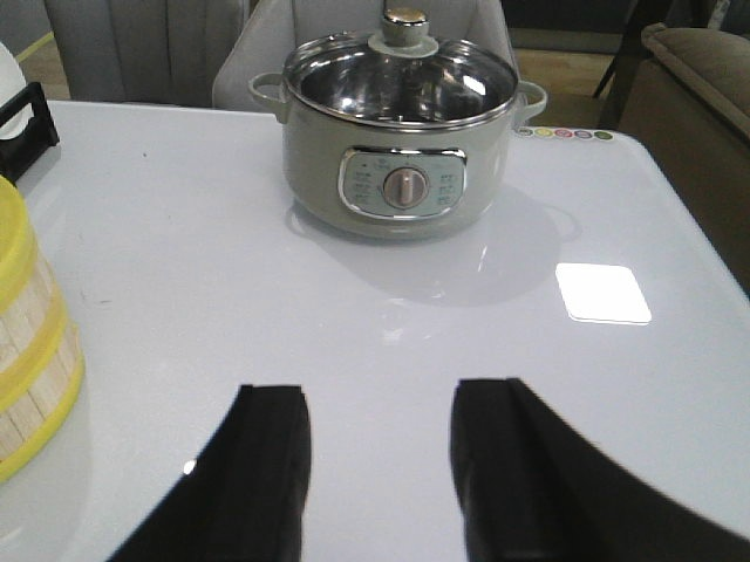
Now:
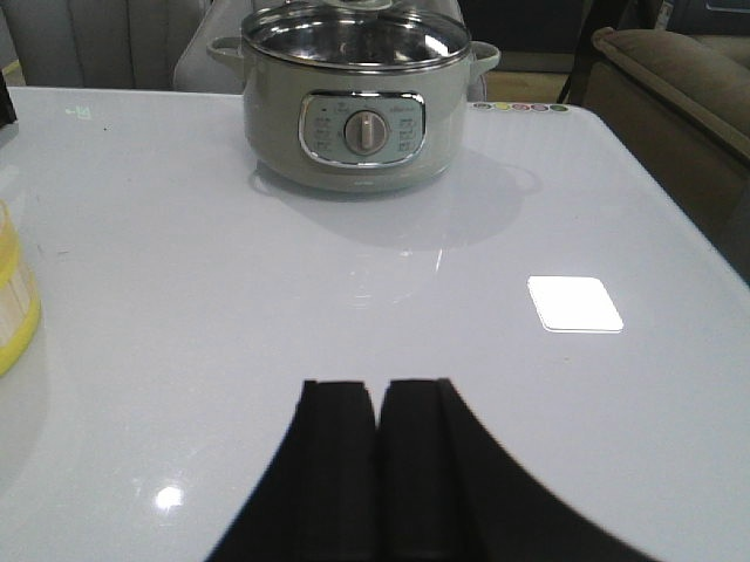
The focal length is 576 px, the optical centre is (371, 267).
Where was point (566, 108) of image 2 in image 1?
[611, 134]
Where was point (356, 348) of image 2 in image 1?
[389, 424]
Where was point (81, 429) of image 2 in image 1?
[123, 506]
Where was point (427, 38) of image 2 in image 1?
[472, 82]
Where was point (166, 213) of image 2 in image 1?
[205, 257]
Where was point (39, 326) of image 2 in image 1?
[83, 386]
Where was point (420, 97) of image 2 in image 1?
[461, 153]
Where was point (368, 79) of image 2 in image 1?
[410, 137]
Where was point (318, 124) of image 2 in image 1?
[357, 178]
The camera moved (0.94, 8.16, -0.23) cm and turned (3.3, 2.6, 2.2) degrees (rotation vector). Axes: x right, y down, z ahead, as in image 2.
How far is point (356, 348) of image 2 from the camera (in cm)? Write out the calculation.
Match in image 1: (389, 424)
Lens distortion: small
Without the rotation = (389, 424) rotated by (-3.3, -2.6, -2.2) degrees = (370, 460)
Disparity in y = 460 - 348 = 112 px
Pixels from centre = 460 - 267 = 193 px
Depth = (focal length × move down - pixels from centre × move ahead) / disparity = (576 × 8.16 - 193 × (-0.23)) / 112 = (4700.16 - (-44.39)) / 112 = 4744.55 / 112 = 42.4 cm
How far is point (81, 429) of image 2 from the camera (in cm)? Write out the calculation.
Match in image 1: (123, 506)
Lens distortion: small
Without the rotation = (123, 506) rotated by (-3.3, -2.6, -2.2) degrees = (95, 562)
Disparity in y = 562 - 429 = 133 px
Pixels from centre = 562 - 267 = 295 px
Depth = (focal length × move down - pixels from centre × move ahead) / disparity = (576 × 8.16 - 295 × (-0.23)) / 133 = (4700.16 - (-67.85)) / 133 = 4768.01 / 133 = 35.8 cm
